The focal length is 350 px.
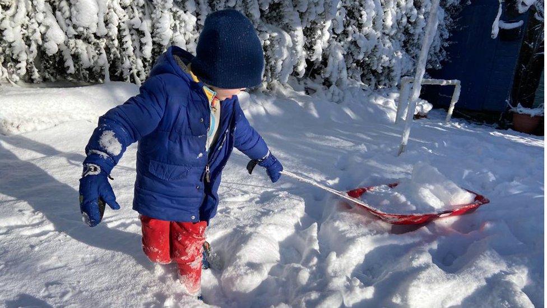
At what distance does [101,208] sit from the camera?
1.23 metres

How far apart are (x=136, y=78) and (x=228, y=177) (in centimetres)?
237

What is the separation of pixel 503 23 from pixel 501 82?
4.74 ft

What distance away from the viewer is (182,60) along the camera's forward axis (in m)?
1.60

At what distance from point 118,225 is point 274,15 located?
174 inches

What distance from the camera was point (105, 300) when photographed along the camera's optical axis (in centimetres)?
154

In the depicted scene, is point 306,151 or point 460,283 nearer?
point 460,283

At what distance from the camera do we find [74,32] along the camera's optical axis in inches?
154

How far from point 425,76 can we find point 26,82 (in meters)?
9.48

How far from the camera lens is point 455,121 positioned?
7965mm

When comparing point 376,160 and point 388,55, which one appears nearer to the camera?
point 376,160

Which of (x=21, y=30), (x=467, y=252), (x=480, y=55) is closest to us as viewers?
(x=467, y=252)

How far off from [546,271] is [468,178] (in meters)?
1.87

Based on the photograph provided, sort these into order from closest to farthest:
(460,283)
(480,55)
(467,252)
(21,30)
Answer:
1. (460,283)
2. (467,252)
3. (21,30)
4. (480,55)

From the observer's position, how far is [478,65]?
9.27 metres

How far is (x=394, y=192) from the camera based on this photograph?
9.21 feet

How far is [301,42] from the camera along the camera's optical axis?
227 inches

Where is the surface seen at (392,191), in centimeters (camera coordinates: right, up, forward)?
(94, -30, 282)

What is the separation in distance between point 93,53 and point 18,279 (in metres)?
3.25

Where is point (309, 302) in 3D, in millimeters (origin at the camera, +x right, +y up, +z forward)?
(166, -681, 1633)

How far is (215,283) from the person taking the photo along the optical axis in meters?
1.86

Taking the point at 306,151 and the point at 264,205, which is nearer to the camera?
the point at 264,205

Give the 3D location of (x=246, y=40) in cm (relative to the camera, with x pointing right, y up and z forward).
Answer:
(-11, 45, 141)
